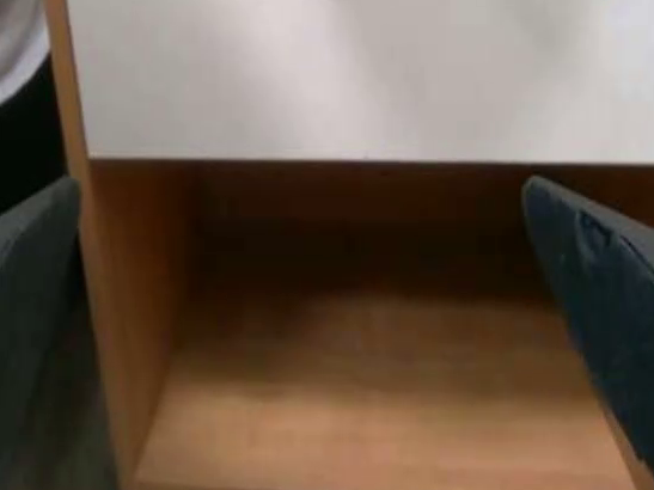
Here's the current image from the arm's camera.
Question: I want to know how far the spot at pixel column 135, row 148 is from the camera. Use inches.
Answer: 12.9 inches

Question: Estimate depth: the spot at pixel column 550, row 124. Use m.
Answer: 0.322 metres

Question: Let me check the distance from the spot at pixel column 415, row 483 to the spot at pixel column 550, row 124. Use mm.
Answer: 234 millimetres

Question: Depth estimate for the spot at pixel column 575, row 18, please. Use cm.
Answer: 29.9 centimetres

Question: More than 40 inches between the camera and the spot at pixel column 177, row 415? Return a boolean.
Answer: false

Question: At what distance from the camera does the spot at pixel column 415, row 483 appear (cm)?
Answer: 46.0 centimetres

